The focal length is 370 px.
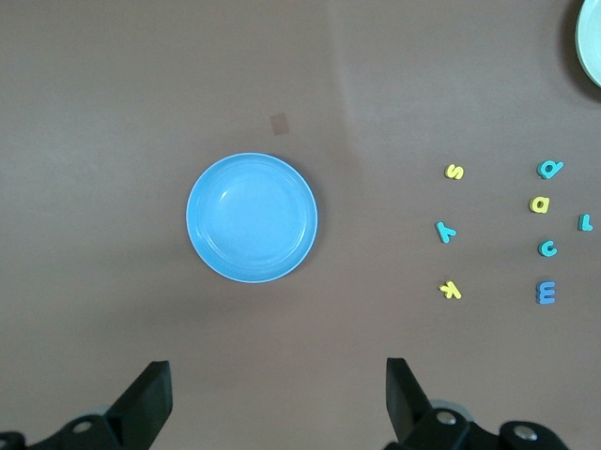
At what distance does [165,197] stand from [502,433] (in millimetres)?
553

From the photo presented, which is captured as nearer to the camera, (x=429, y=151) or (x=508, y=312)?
(x=429, y=151)

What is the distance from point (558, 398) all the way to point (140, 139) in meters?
0.808

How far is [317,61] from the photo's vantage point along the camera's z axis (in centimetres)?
53.4

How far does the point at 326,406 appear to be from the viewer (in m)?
0.622

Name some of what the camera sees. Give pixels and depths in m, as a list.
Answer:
- blue plate (251,218): 0.566 m

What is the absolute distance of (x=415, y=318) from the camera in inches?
23.43

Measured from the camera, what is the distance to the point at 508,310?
23.26 inches

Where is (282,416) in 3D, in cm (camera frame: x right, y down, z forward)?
(-3.7, 32.6, 62.7)

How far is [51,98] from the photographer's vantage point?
0.547 m

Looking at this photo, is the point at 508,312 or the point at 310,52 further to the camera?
the point at 508,312

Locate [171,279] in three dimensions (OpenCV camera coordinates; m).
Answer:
(-0.215, 0.083, 0.590)

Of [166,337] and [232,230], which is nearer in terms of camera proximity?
[232,230]

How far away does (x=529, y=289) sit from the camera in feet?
1.918

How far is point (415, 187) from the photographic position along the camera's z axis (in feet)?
1.843

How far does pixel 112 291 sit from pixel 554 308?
0.725 meters

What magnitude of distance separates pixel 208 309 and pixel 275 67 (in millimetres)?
395

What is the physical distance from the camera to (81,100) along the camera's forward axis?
547mm
